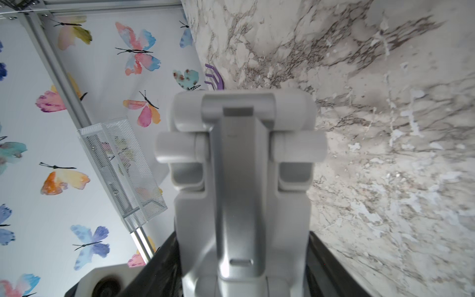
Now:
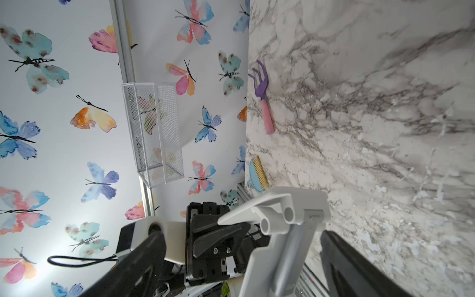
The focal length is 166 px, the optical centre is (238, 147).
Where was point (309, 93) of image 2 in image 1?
[256, 75]
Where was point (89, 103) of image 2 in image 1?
[55, 167]
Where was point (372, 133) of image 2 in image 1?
[322, 87]
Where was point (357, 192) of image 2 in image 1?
[334, 159]
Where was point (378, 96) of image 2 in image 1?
[313, 44]
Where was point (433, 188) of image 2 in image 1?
[405, 121]
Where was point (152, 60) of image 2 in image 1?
[107, 102]
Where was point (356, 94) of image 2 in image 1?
[293, 53]
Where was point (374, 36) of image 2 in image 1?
out of view
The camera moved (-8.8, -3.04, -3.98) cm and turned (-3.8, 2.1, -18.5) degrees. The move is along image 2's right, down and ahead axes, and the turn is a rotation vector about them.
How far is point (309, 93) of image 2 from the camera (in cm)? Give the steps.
Same point in image 1: (256, 75)
Lens distortion: small, but non-square pixels can throw off triangulation
Estimated depth ≈ 37.1 cm
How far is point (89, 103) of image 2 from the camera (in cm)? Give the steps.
Same point in image 1: (55, 167)
Lens distortion: small
Without the rotation = (55, 167) rotated by (3.8, -2.1, 18.5) degrees = (45, 94)
Parallax in x = 45 - 89 = -44 px
Pixels from centre = 45 - 238 = -193 px
Depth = (focal length · move right - pixels from centre · move ahead) / parallax = (166 · (-8.8) - (-193) · (-3.98)) / (-44) = (-1460.8 - 768.14) / (-44) = -2228.94 / (-44) = 50.7 cm
